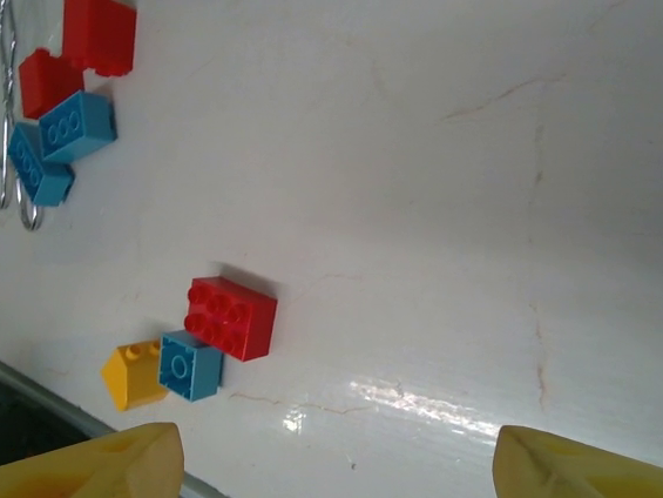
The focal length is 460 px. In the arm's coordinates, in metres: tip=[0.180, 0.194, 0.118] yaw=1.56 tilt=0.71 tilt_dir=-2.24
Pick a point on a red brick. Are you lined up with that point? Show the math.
Red brick: pixel (231, 317)
Spot straight below the gripper: (491, 355)
Gap right in the picture ≈ -0.124 m
Gap up in the picture ≈ 0.008 m
Picture right, in the arm's axes = (cos(yaw), sin(yaw)) = (cos(1.56), sin(1.56)) = (0.011, 1.000)
Picture up, in the arm's axes = (-sin(yaw), cos(yaw)) = (-1.000, 0.011)
Move = gap right · picture right + gap up · picture up = -0.124 · (0.011, 1.000) + 0.008 · (-1.000, 0.011) = (-0.009, -0.124) m
Target = tip + move = (0.180, 0.194) + (-0.009, -0.124) = (0.171, 0.070) m
Length of the move = √((-0.009)² + (-0.124)²) = 0.124 m
Lined up (within 0.02 m)? 0.124 ≥ 0.02, so no
